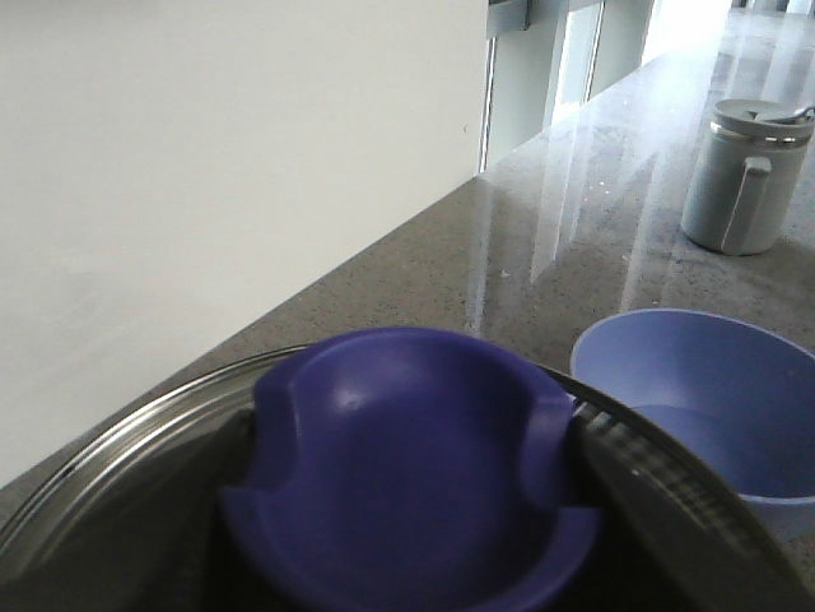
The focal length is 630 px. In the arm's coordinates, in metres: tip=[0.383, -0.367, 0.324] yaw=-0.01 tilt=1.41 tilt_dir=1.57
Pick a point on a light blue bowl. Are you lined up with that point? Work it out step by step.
Light blue bowl: at (722, 383)
Where the gripper would land if it went straight down: (406, 459)
Offset right in the picture: about 0.202 m
Offset up in the picture: about 0.232 m
Picture right, in the arm's axes = (cos(yaw), sin(yaw)) = (cos(-0.01), sin(-0.01)) = (1.000, -0.010)
Picture up, in the arm's axes = (-sin(yaw), cos(yaw)) = (0.010, 1.000)
Move = offset right * picture right + offset up * picture up = 0.202 * (1.000, -0.010) + 0.232 * (0.010, 1.000) = (0.204, 0.230) m
New position = tip + move = (0.383, -0.367) + (0.204, 0.230) = (0.587, -0.137) m
Length of the move = sqrt(0.204^2 + 0.230^2) = 0.307 m
Lined up (within 0.02 m)? 0.307 >= 0.02, so no
